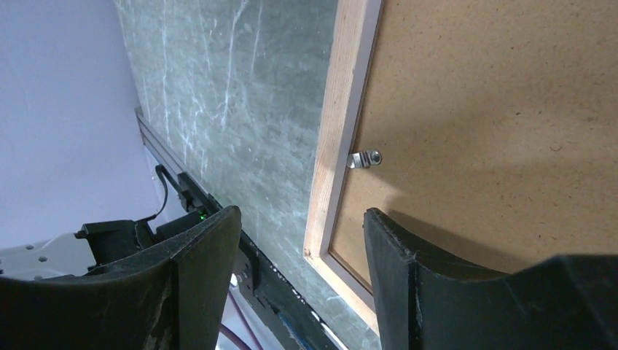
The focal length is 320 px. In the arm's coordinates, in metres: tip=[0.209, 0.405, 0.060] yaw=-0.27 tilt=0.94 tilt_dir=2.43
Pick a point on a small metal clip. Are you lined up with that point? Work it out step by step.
Small metal clip: pixel (366, 158)
Spot straight below the gripper: (354, 188)
Offset right in the image: about 0.007 m
Offset up in the image: about 0.021 m
Image right, in the arm's axes = (cos(yaw), sin(yaw)) = (cos(-0.27), sin(-0.27)) = (0.964, -0.267)
Image up, in the arm's axes = (-sin(yaw), cos(yaw)) = (0.267, 0.964)
Move = offset right * image right + offset up * image up = 0.007 * (0.964, -0.267) + 0.021 * (0.267, 0.964) = (0.012, 0.018) m
New position = tip + move = (0.209, 0.405) + (0.012, 0.018) = (0.221, 0.423) m
Distance to move = sqrt(0.012^2 + 0.018^2) = 0.022 m
Lined up (within 0.02 m)? 0.022 >= 0.02, so no
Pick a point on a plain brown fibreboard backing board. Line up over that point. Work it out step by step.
Plain brown fibreboard backing board: pixel (487, 122)
Spot straight below the gripper: (354, 188)
Offset right in the image: about 0.056 m
Offset up in the image: about 0.053 m
Image right, in the arm's axes = (cos(yaw), sin(yaw)) = (cos(-0.27), sin(-0.27)) = (0.964, -0.267)
Image up, in the arm's axes = (-sin(yaw), cos(yaw)) = (0.267, 0.964)
Move = offset right * image right + offset up * image up = 0.056 * (0.964, -0.267) + 0.053 * (0.267, 0.964) = (0.068, 0.036) m
New position = tip + move = (0.209, 0.405) + (0.068, 0.036) = (0.277, 0.441) m
Distance to move = sqrt(0.068^2 + 0.036^2) = 0.077 m
Lined up already (within 0.02 m)? 0.077 >= 0.02, so no
